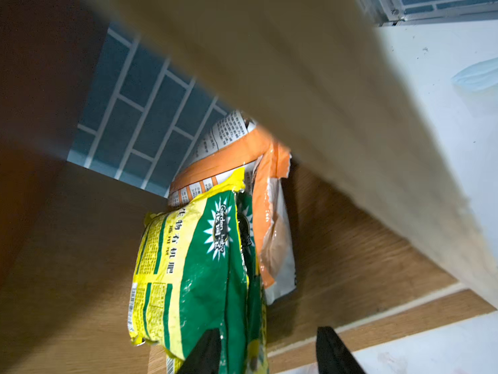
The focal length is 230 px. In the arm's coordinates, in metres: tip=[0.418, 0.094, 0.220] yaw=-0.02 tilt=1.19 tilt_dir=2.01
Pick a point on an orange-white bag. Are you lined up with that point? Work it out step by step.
Orange-white bag: at (239, 144)
Spot straight below the gripper: (425, 341)
Gap right in the image ≈ -0.011 m
Gap up in the image ≈ 0.103 m
Image right, in the arm's axes = (cos(yaw), sin(yaw)) = (cos(-0.02), sin(-0.02)) = (1.000, -0.020)
Image up, in the arm's axes = (-sin(yaw), cos(yaw)) = (0.020, 1.000)
Move = gap right * image right + gap up * image up = -0.011 * (1.000, -0.020) + 0.103 * (0.020, 1.000) = (-0.009, 0.103) m
Target = tip + move = (0.418, 0.094) + (-0.009, 0.103) = (0.409, 0.197) m
Distance to move = sqrt((-0.009)^2 + 0.103^2) = 0.103 m
Lined up (within 0.02 m)? 0.103 >= 0.02, so no
